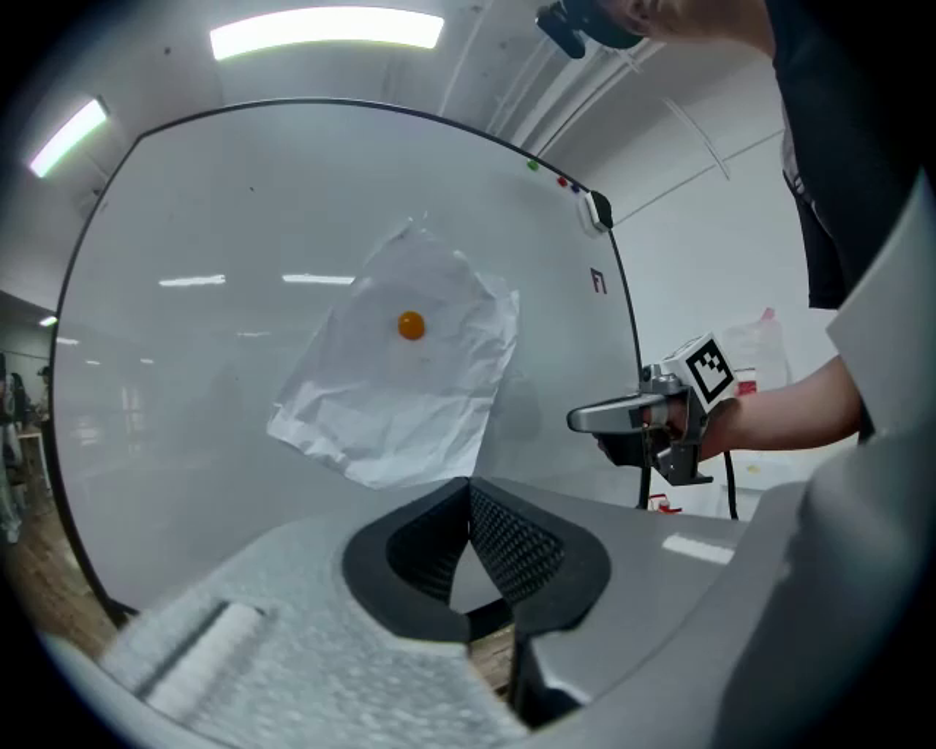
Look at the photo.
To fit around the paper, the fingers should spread 0.213 metres.
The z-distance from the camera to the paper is 0.238 metres.
